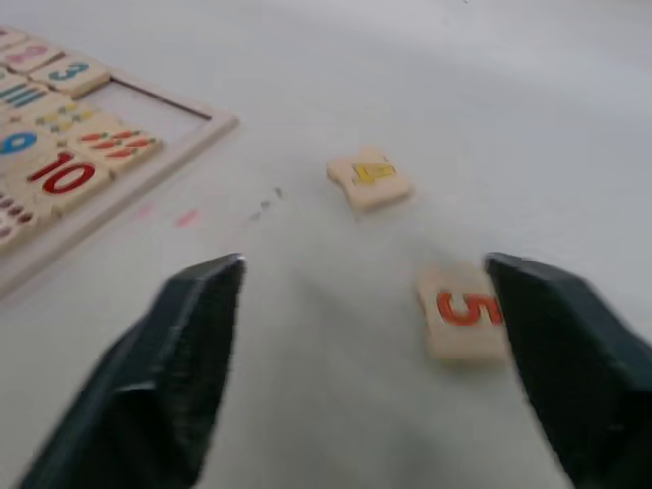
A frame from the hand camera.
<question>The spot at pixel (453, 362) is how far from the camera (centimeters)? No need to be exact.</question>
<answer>12 cm</answer>
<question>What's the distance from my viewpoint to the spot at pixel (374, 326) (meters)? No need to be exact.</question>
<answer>0.13 m</answer>
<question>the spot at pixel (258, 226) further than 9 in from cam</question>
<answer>no</answer>
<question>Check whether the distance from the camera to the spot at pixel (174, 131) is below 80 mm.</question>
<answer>no</answer>
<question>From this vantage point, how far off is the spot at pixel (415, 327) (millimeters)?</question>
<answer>131 mm</answer>
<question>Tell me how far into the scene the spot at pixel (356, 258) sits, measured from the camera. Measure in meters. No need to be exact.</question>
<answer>0.15 m</answer>
